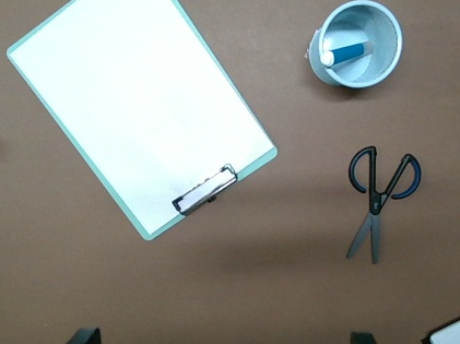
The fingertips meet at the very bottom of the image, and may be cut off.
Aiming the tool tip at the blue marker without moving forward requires 12 cm to the right and 18 cm up.
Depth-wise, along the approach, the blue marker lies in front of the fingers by 36 cm.
